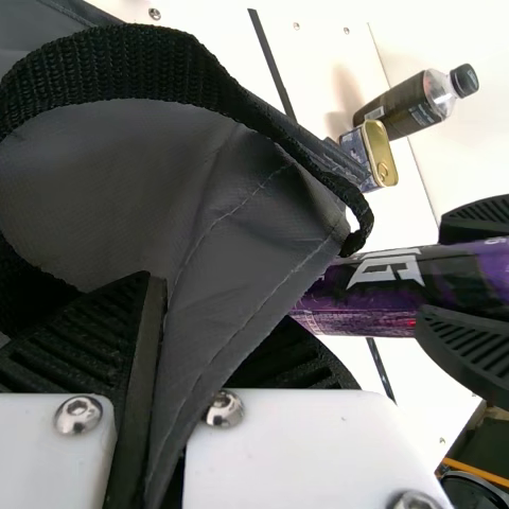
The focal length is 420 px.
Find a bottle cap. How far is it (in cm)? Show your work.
Position in the image: (463, 76)
Endpoints: (459, 66), (470, 94)
Span in pixels = √((470 − 459)² + (94 − 66)²) = 30 px
Real span ≈ 4.1 cm
Distance from the camera = focal length × real span / span in pixels = 420 × 4.1 / 30 = 57.4 cm
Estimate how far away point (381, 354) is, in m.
0.591
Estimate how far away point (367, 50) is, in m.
0.737
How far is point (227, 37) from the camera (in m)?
0.529
